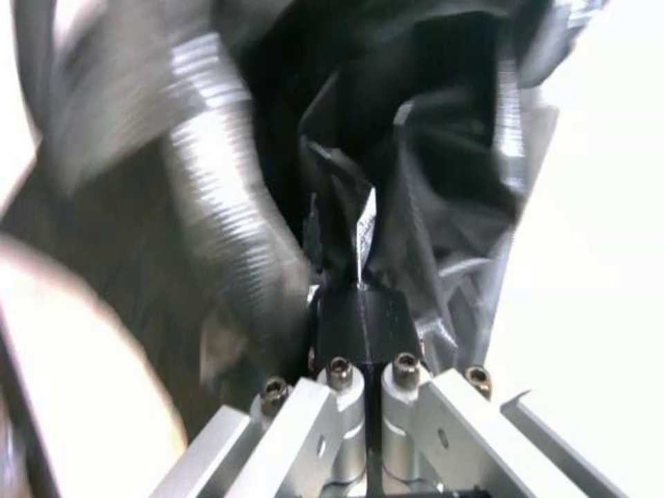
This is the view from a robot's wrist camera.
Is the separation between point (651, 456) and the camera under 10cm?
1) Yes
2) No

2

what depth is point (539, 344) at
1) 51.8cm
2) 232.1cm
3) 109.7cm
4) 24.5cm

4

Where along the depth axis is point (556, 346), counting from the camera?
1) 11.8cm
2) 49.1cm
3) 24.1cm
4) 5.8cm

3

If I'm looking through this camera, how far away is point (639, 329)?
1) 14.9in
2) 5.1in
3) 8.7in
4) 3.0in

3

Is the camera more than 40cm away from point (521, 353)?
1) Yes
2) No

2

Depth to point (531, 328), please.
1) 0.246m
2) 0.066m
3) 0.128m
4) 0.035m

1

